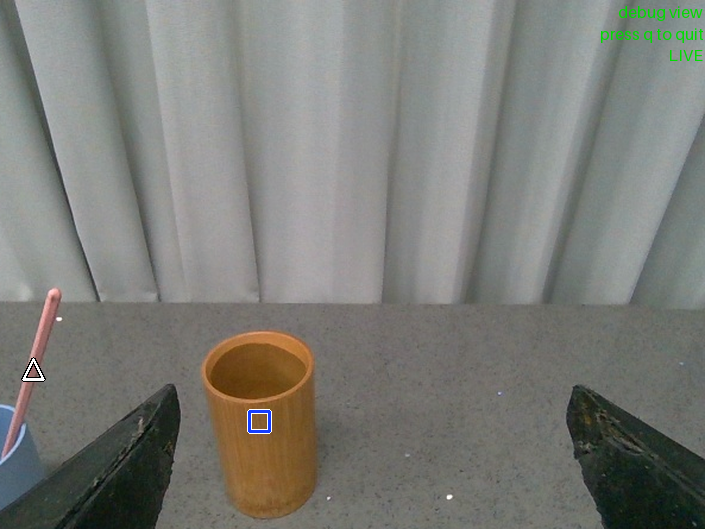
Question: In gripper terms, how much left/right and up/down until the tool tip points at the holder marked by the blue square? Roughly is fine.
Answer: 5 centimeters to the left, 17 centimeters down

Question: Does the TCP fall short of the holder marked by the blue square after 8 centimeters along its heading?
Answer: Yes

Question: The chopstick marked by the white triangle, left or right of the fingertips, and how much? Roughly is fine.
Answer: 18 centimeters to the left

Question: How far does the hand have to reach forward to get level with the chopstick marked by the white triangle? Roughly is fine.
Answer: 14 centimeters

